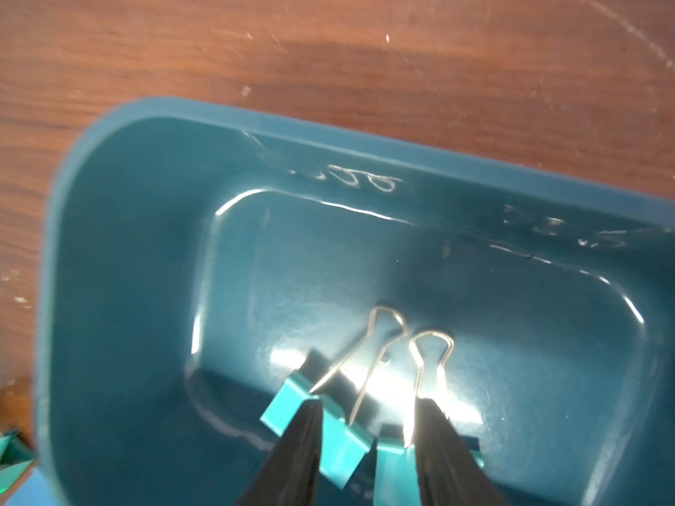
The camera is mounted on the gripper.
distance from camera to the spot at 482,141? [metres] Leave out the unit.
0.127
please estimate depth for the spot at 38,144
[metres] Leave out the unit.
0.191
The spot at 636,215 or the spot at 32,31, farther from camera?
spot at 32,31
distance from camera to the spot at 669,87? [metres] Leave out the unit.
0.109
